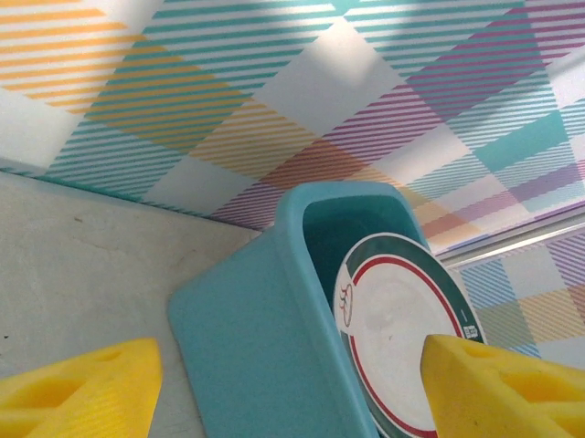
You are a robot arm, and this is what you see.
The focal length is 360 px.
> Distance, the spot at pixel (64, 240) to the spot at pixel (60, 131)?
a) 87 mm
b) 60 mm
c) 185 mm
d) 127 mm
a) 87 mm
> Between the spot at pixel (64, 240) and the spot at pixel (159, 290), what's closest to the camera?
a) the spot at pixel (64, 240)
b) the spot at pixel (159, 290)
a) the spot at pixel (64, 240)
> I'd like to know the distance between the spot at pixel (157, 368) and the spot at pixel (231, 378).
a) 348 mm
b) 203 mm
b) 203 mm
